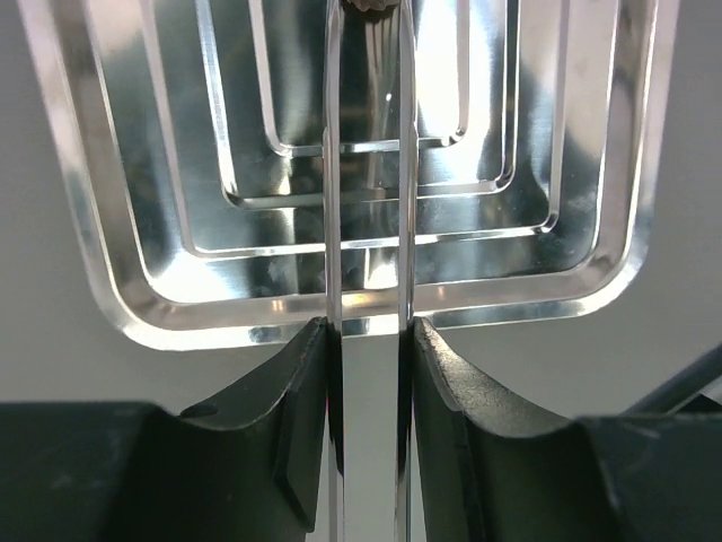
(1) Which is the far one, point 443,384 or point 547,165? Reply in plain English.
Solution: Point 547,165, by depth.
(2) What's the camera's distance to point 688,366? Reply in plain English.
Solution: I'd estimate 24.2 cm.
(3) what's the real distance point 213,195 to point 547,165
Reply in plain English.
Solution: roughly 15.3 cm
